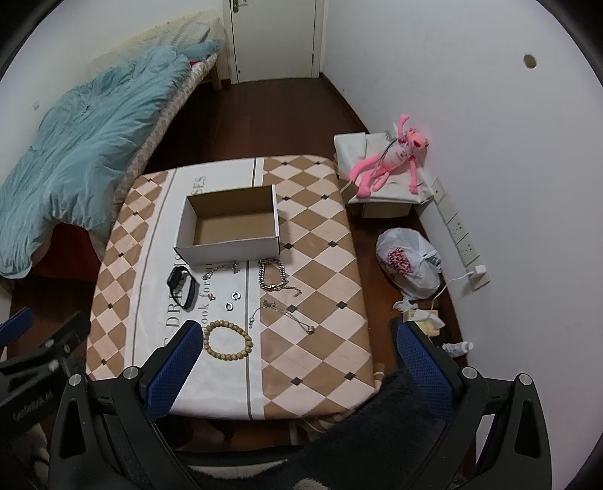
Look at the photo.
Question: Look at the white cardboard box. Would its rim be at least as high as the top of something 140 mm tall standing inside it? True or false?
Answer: False.

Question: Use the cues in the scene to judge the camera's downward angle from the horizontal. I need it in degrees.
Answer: 59

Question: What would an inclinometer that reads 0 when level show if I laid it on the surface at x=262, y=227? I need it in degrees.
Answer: 2

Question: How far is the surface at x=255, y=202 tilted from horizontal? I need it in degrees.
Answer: 88

